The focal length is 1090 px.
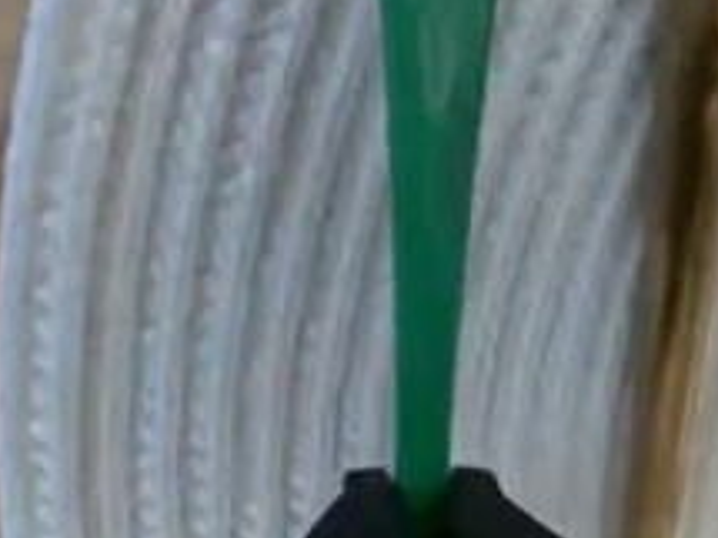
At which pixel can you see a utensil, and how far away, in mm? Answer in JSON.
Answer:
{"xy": [435, 111], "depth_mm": 106}

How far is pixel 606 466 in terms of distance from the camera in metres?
0.13

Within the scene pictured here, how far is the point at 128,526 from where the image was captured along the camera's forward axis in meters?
0.12

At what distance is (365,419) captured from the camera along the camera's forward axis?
120 mm

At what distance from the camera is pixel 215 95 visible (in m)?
0.10

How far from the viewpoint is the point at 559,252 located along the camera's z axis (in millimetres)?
119

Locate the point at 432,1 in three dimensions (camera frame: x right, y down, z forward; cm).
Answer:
(0.7, -2.5, 10.3)

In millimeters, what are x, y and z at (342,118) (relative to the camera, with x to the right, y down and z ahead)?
(-2, -15, 109)

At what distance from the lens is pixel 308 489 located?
0.394ft

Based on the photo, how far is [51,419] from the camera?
0.11m

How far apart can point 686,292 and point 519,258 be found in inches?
0.83

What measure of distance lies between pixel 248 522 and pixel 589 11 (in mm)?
65

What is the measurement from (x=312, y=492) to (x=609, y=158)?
0.05 meters

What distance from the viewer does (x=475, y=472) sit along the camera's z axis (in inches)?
4.04

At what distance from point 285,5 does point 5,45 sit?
2.6cm
